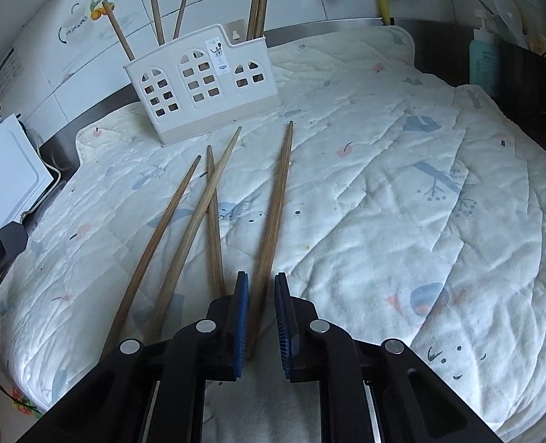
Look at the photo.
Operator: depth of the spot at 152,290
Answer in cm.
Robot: about 14.6 centimetres
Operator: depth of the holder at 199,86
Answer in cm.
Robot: about 28.0 centimetres
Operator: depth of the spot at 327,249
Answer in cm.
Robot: about 13.6 centimetres
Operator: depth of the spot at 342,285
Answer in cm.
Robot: about 11.8 centimetres
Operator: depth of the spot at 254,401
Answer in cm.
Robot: about 8.5 centimetres
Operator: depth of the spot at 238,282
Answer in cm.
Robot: about 11.0 centimetres
